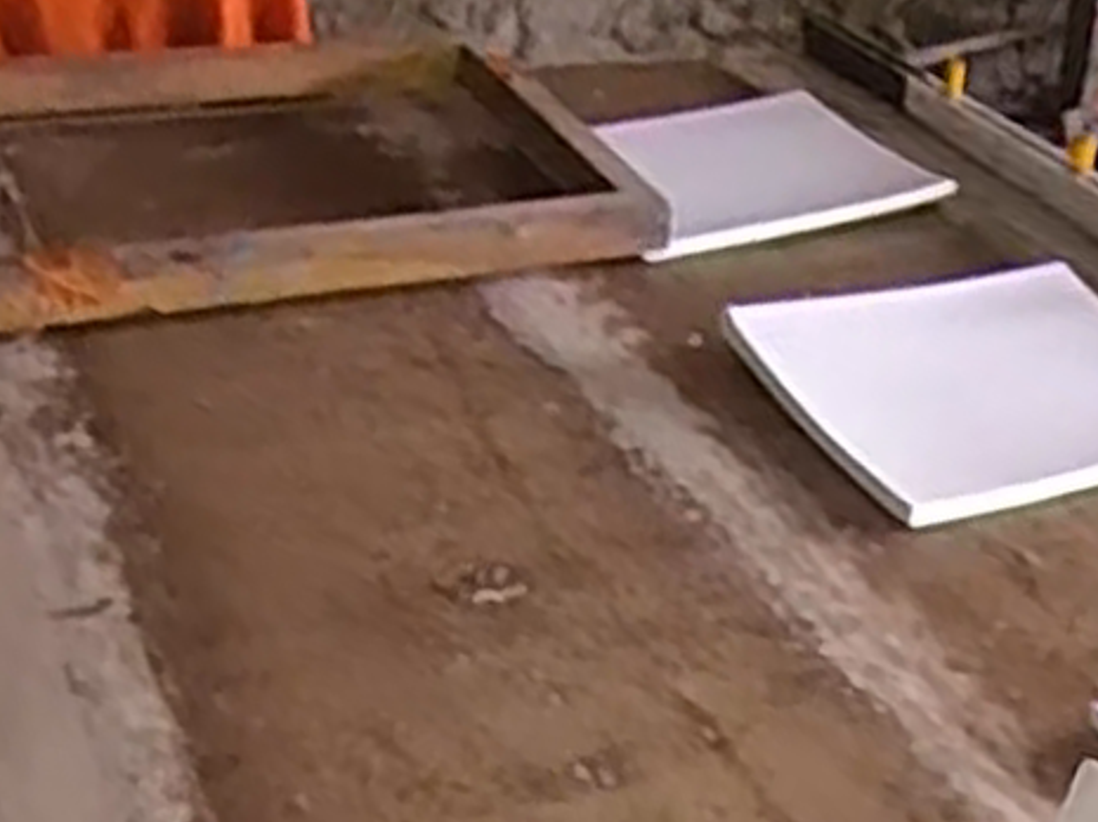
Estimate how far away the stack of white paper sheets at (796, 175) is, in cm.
138.7
